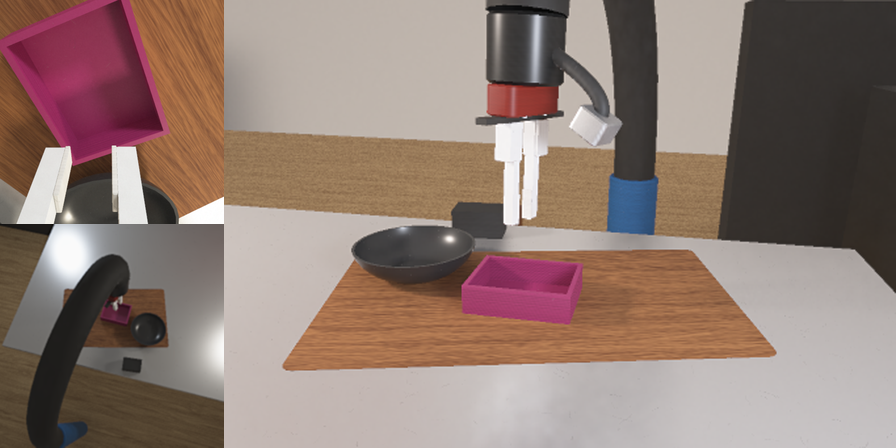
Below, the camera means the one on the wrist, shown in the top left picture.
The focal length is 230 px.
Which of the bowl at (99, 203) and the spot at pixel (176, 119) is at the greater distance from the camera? The bowl at (99, 203) is the farther one.
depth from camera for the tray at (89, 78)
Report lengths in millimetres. It's roughly 185 millimetres from the lens.
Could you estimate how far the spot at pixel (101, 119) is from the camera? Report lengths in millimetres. About 205 millimetres.
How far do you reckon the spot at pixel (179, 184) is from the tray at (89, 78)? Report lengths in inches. My estimate is 6.2 inches.
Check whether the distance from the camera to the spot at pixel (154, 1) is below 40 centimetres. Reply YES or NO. YES
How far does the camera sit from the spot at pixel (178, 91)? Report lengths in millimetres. 199 millimetres or so.
